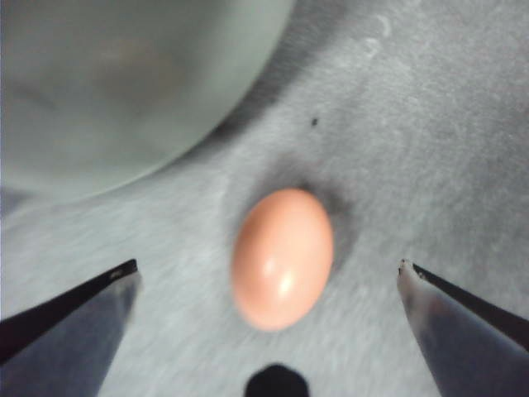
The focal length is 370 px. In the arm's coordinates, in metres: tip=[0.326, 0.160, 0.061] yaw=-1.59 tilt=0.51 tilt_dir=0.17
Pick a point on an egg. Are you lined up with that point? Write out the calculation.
Egg: at (282, 260)
Going straight down, the gripper lands at: (275, 266)
Error right in the image ~ 0.003 m
Error up in the image ~ 0.002 m
Image right, in the arm's axes = (cos(yaw), sin(yaw)) = (cos(-1.59), sin(-1.59)) = (-0.019, -1.000)
Image up, in the arm's axes = (-sin(yaw), cos(yaw)) = (1.000, -0.019)
Move = error right * image right + error up * image up = 0.003 * (-0.019, -1.000) + 0.002 * (1.000, -0.019) = (0.002, -0.003) m
Goal = tip + move = (0.326, 0.160) + (0.002, -0.003) = (0.328, 0.157) m
Distance to move = sqrt(0.002**2 + (-0.003)**2) = 0.004 m
Lined up (within 0.02 m)? 0.004 < 0.02, so yes
